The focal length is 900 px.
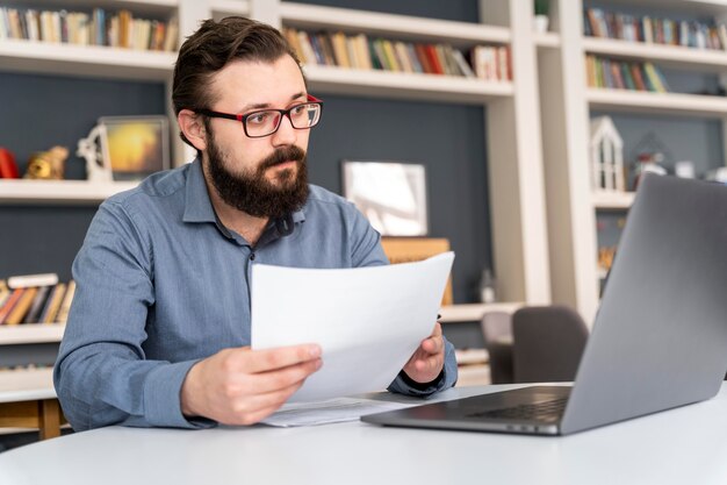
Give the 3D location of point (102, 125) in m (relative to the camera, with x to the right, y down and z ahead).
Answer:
(-1.27, -0.57, 4.42)

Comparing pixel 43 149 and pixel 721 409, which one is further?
pixel 43 149

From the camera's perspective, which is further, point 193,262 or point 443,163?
point 443,163

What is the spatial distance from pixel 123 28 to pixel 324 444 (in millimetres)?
3750

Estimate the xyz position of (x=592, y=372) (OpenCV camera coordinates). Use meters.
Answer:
(0.24, 0.14, 0.95)

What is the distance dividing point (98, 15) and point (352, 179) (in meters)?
1.61

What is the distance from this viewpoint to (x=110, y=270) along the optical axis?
147cm

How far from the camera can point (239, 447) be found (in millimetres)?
1042

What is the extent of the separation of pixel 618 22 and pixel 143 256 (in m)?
4.83

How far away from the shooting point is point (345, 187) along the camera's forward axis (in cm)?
508

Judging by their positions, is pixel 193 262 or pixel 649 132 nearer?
pixel 193 262

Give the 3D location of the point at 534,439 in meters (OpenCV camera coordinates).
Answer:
(0.19, 0.21, 0.98)

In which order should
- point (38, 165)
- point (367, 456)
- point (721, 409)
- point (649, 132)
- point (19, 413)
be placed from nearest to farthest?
point (367, 456) < point (721, 409) < point (19, 413) < point (38, 165) < point (649, 132)

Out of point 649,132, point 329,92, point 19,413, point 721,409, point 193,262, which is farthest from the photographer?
point 649,132

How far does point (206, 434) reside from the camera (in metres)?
1.15

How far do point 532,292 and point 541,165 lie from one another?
772mm

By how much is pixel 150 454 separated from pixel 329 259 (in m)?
0.85

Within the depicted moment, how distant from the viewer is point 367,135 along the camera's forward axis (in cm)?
522

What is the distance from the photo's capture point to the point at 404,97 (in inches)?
207

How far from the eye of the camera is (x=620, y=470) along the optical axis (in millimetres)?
833

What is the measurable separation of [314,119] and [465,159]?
380cm

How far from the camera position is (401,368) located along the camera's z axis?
1.31m

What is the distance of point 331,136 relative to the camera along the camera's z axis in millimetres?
5102
